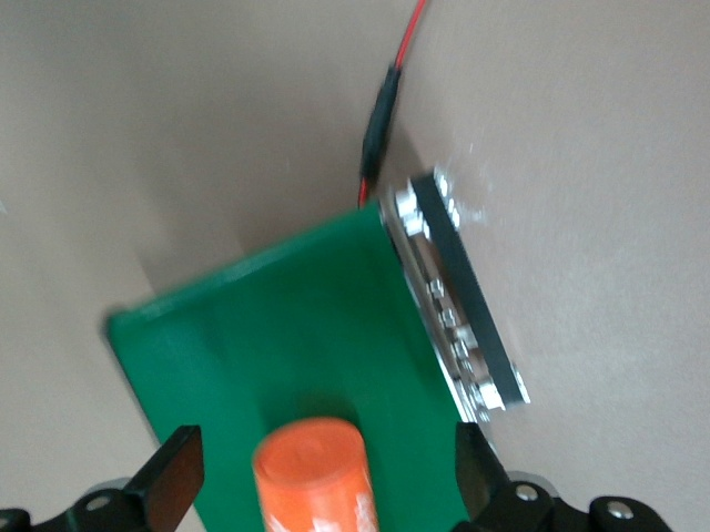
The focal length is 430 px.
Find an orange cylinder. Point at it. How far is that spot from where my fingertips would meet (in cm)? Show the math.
Where the fingertips would meet: at (331, 433), depth ≈ 16.4 cm
Orange cylinder: at (313, 472), depth ≈ 17.0 cm
Forward = object depth − fingertip depth = 17.0 − 16.4 = 0.6 cm
Right of the fingertips ≈ -0.8 cm
Down from the fingertips ≈ 1.8 cm
Total distance = √(forward² + right² + down²) = √(0.6² + (-0.8)² + 1.8²) = 2.1 cm
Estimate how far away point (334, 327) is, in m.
0.19
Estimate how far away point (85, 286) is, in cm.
29.2
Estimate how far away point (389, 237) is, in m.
0.18
